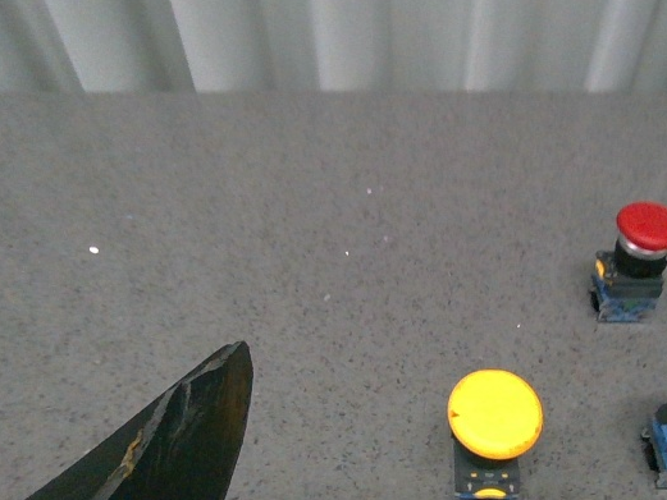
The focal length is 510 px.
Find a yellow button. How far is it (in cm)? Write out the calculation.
Location: (493, 408)
Endpoints: (448, 414), (543, 414)
Size in pixels = 543 - 448 = 95 px
Real size ~ 3.8 cm
Depth = focal length * real size / size in pixels = 510 * 3.8 / 95 = 20.4 cm
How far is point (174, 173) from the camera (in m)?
0.455
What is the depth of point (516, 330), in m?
0.324
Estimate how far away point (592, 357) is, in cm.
31.0
